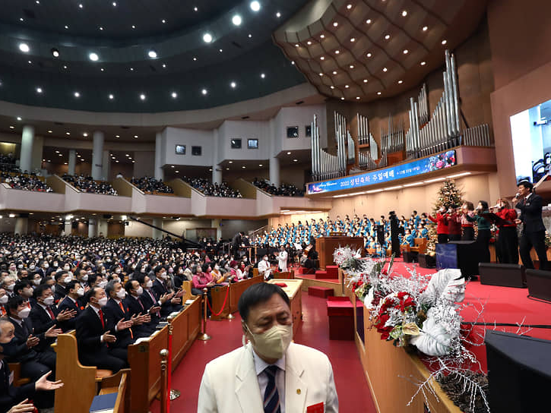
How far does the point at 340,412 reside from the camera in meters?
3.51

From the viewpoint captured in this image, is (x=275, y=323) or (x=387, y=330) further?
(x=387, y=330)

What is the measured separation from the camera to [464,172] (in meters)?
13.1

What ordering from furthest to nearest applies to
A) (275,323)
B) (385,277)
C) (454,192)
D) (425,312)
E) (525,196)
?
1. (454,192)
2. (525,196)
3. (385,277)
4. (425,312)
5. (275,323)

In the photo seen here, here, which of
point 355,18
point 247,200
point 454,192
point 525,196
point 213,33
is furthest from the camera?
point 247,200

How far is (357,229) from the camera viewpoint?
1471 cm

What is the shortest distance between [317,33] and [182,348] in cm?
1489

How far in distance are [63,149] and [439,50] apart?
103 feet

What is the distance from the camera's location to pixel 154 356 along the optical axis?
3.92 metres

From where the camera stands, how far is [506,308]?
137 inches

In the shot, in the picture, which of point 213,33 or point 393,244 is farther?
point 213,33

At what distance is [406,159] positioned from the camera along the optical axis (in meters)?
16.5

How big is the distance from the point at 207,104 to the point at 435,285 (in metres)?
26.0

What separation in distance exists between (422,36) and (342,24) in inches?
135

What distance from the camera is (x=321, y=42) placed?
15551 mm

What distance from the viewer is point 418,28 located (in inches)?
518

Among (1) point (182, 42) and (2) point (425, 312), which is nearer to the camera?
(2) point (425, 312)

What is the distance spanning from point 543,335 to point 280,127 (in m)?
21.5

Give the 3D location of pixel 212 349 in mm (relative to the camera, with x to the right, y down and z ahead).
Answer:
(-1170, 2643, 5812)

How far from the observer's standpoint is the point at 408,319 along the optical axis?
2.35 metres

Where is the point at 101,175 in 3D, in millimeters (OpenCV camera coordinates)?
(-14663, -2595, 26180)

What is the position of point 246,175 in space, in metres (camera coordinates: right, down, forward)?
(-2.78, -2.93, 30.05)

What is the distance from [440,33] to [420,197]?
7.53 meters
